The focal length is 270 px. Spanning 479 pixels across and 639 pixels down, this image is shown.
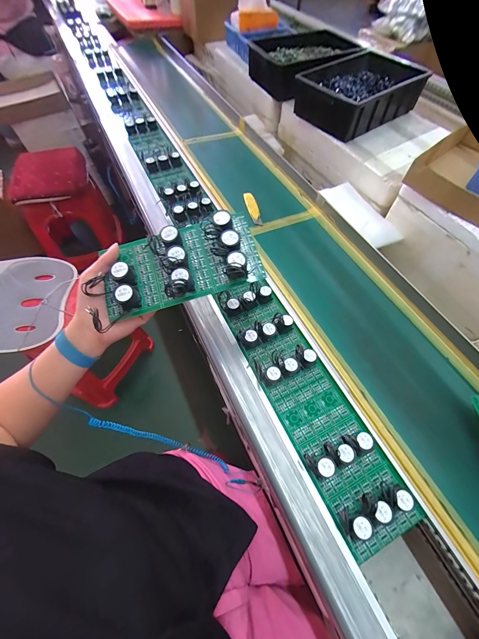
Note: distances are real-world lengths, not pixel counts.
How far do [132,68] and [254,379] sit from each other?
1.409 meters

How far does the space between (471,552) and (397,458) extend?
10.9 cm

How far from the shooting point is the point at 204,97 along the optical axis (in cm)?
88.9

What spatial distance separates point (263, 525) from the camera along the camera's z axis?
1.418 feet

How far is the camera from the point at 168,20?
107.1 centimetres

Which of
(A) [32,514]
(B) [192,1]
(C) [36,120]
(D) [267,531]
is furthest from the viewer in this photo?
(C) [36,120]

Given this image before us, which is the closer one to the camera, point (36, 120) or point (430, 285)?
point (430, 285)

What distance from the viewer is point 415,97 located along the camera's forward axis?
2.246 ft

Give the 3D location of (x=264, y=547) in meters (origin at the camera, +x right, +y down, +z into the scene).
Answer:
(0.039, 0.358, 0.428)

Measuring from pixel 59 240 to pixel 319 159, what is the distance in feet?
5.262

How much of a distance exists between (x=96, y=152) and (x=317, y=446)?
1.780 m

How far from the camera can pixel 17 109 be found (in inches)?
54.32

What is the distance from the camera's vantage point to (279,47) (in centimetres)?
76.6

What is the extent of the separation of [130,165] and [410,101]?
127.8 centimetres

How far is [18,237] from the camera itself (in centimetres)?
131.8

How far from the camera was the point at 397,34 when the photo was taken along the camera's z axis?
119.8cm

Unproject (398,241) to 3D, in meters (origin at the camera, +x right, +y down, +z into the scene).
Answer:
(0.355, -0.175, 0.606)

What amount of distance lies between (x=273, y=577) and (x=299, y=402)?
0.291 meters

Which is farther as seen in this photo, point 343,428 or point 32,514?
point 343,428

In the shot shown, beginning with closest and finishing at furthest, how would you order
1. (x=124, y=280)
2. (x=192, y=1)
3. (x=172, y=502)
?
(x=124, y=280), (x=172, y=502), (x=192, y=1)

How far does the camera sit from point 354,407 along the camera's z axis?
0.404 metres

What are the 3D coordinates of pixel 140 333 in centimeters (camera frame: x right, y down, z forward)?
(-41.5, 6.1, 114.2)

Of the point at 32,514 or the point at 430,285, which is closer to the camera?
the point at 32,514
